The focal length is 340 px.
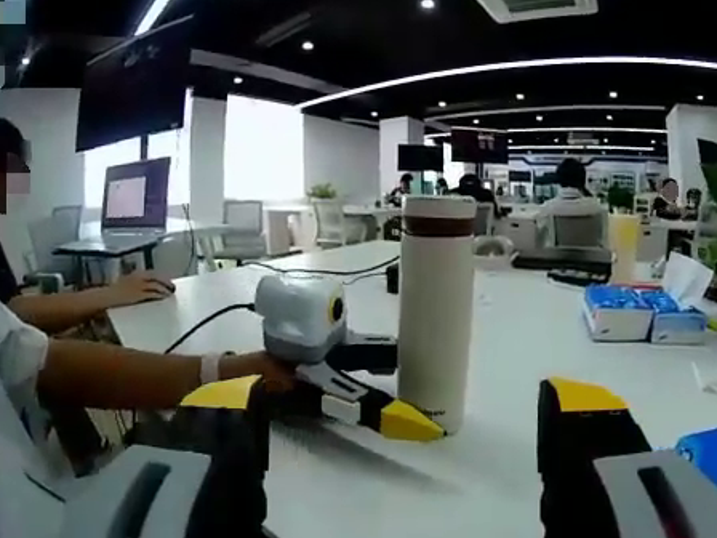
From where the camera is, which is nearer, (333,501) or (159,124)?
(333,501)

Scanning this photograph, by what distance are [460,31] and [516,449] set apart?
4.194 meters

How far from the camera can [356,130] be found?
20.729 ft

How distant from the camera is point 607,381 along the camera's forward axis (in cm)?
32.0

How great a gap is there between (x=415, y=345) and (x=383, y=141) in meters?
6.093

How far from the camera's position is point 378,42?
3618 mm

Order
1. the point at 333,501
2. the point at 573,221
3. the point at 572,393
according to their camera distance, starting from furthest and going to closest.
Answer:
the point at 573,221 > the point at 333,501 > the point at 572,393

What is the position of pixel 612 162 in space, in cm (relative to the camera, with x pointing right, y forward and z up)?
(445.2, 449.8, 178.9)

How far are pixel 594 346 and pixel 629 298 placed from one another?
0.377 feet

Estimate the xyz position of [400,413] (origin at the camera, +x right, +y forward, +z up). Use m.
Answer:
(0.030, 0.243, -0.113)

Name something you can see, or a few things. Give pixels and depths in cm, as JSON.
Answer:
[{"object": "table", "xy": [509, 500], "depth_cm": 20.1}, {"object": "cup", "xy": [436, 314], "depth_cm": 25.9}, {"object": "lid", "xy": [436, 213], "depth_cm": 24.1}]

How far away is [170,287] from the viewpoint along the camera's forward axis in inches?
29.03

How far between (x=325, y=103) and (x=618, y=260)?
19.933 ft

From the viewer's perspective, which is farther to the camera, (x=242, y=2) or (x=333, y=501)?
(x=242, y=2)

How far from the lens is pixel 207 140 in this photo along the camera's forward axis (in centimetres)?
445.6

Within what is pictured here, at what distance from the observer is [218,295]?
751 millimetres

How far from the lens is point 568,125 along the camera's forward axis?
4687 mm

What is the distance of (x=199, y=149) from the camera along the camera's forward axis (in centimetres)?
436.6
